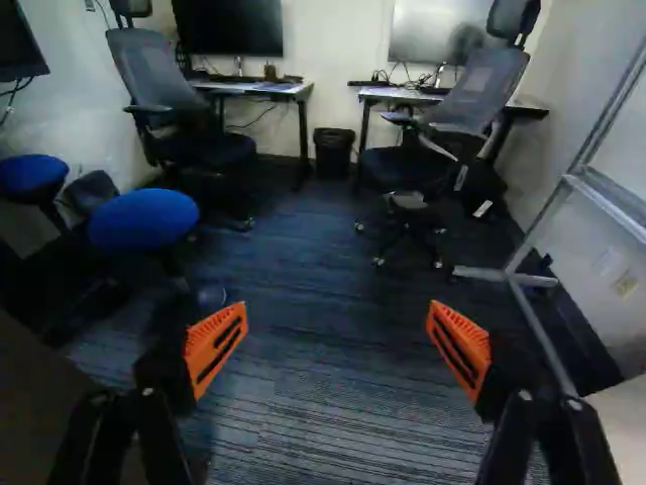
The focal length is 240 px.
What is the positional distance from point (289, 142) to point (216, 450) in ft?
8.02

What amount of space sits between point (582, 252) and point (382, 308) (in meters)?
1.01

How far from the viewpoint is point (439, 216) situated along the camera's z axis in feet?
6.13

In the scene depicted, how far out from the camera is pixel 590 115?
47.24 inches

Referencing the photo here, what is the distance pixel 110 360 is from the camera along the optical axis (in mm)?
960

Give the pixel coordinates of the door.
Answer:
(41,404)

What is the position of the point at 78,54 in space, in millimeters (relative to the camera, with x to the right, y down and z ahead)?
(-1447, -1124, 1306)

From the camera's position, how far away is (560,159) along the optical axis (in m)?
1.38

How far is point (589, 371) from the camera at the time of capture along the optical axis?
3.209 ft

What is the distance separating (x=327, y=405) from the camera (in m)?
0.88

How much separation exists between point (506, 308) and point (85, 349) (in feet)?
6.37

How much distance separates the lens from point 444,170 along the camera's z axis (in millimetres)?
1213

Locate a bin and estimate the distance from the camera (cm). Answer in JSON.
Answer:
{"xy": [333, 153], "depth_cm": 218.2}

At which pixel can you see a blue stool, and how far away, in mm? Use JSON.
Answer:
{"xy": [143, 218], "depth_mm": 760}

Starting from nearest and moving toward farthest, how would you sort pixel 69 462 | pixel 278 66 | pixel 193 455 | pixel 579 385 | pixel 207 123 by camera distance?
1. pixel 69 462
2. pixel 193 455
3. pixel 579 385
4. pixel 207 123
5. pixel 278 66

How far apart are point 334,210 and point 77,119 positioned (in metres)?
1.69

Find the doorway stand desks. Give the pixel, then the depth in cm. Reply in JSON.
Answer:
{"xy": [262, 88], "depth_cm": 170.3}

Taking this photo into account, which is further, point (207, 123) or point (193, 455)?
point (207, 123)

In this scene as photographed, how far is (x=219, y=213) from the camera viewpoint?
1790mm

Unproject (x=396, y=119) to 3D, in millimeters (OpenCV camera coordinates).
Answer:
(360, -732, 1342)

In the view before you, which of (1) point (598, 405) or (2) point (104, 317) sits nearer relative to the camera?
(1) point (598, 405)
